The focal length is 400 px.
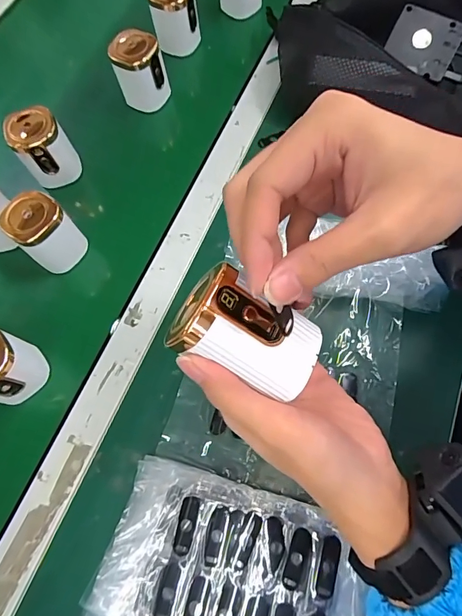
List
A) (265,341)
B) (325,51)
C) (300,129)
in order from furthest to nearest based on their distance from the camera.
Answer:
(325,51), (265,341), (300,129)

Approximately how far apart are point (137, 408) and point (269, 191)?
11.18 inches

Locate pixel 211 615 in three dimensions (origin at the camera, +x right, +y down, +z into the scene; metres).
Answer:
(-0.014, 0.226, 0.303)

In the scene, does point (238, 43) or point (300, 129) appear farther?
point (238, 43)

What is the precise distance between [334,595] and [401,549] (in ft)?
0.373

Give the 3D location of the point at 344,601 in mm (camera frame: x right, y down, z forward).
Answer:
(85, 218, 302)

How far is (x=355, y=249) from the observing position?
179 mm

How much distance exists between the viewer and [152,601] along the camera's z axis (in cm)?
30.9

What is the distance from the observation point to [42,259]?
436mm

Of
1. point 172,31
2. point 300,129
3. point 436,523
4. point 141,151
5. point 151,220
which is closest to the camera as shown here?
point 300,129

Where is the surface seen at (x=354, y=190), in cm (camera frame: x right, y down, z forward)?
(5.8, -5.5, 18.3)

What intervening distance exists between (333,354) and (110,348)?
225 millimetres

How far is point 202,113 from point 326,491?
21.99 inches

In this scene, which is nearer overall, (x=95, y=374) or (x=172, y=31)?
(x=95, y=374)

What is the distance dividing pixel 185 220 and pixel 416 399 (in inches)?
12.23

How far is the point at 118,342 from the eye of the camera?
0.415m

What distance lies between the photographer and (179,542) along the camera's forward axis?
0.317 meters

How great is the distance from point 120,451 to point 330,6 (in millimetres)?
577

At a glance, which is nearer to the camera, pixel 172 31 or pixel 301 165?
pixel 301 165

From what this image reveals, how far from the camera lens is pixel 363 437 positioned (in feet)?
0.808

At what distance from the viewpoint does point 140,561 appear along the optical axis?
0.318 meters

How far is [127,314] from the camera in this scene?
0.426 metres

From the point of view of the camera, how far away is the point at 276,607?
11.73 inches
